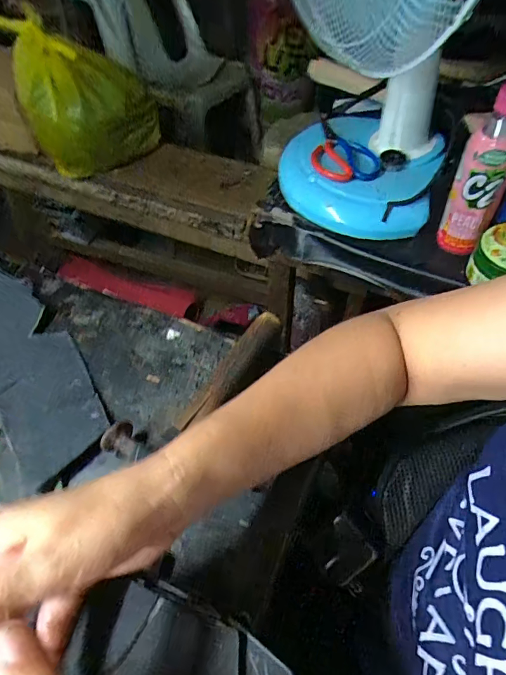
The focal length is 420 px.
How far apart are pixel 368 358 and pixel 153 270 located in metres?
1.182

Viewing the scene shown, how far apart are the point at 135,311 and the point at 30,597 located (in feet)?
1.028

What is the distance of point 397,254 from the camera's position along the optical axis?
624 mm

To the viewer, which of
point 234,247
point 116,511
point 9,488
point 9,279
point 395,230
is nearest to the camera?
point 116,511

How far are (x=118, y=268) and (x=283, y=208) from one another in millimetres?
904

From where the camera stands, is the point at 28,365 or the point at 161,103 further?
the point at 161,103

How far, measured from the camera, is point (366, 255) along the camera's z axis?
0.644 meters

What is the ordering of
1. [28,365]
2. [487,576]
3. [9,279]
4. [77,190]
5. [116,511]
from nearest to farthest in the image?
[116,511], [487,576], [28,365], [9,279], [77,190]

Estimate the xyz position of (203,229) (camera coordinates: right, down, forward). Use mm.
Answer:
(-114, -254, 1043)

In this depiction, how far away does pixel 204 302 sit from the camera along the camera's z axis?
1423mm

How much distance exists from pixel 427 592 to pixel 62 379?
0.359 m

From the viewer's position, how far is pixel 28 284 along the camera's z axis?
48.7 cm

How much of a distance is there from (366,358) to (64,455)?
10.14 inches

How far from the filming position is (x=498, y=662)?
0.630ft

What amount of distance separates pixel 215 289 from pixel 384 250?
0.753 metres

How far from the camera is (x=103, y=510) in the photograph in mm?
198

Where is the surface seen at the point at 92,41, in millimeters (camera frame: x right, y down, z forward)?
(-662, -1222, 1924)

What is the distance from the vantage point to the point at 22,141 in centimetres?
119.1

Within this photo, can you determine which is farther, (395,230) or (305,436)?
(395,230)

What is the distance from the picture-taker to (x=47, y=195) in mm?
1304

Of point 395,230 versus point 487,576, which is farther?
point 395,230

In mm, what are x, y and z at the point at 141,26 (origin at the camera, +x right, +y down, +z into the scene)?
(-478, -1339, 2000)

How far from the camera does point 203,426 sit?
0.800ft
